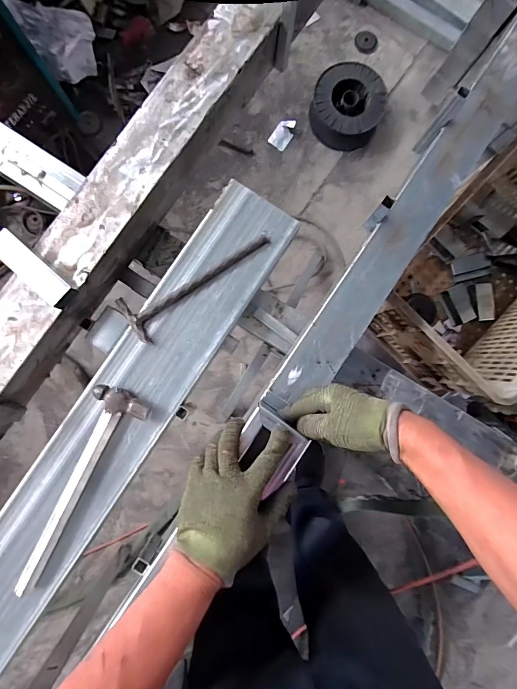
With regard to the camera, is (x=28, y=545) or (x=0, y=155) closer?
(x=28, y=545)

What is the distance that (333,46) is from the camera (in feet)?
4.385

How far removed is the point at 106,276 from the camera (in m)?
0.608

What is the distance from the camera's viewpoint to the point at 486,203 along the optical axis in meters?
0.940

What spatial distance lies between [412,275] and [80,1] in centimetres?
129.6

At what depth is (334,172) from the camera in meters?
1.328

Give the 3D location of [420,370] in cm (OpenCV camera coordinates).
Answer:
(41.5, 6.7, 91.6)

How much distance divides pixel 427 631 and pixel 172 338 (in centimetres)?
143.6

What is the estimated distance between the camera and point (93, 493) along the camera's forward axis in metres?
0.582

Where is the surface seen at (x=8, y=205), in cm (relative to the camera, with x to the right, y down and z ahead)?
(-87.6, -49.0, 125.3)

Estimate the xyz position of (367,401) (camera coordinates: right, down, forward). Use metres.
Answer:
(0.131, 0.068, 0.427)

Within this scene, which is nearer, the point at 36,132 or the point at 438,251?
the point at 438,251

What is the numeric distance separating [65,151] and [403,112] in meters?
1.204

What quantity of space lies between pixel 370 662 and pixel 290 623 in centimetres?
91.2

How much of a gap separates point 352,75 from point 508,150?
760mm

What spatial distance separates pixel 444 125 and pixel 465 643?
1723 millimetres

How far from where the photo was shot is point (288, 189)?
4.280 feet

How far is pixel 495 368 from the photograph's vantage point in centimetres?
81.9

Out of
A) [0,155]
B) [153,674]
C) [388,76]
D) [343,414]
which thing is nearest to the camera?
[153,674]

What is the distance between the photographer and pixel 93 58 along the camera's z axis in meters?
1.141

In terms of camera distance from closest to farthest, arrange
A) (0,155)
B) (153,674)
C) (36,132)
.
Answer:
(153,674)
(0,155)
(36,132)

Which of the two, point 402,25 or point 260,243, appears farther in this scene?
point 402,25

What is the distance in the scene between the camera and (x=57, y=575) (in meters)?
0.575
